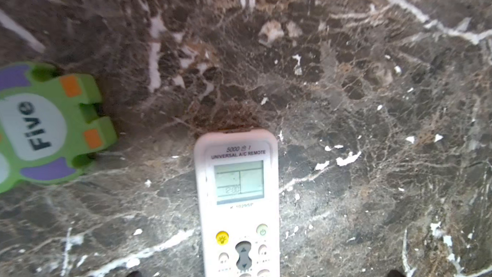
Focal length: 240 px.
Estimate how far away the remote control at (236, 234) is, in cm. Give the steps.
Actual size ≈ 4.9 cm
Opposite edges: (202, 237), (279, 232)
Size in the image = √((279 - 202)² + (237 - 232)²) = 77 px
Distance = focal length × actual size / size in the image = 240 × 4.9 / 77 = 15.3 cm
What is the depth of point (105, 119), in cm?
13.3
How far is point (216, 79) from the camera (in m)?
0.151
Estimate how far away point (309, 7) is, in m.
0.156
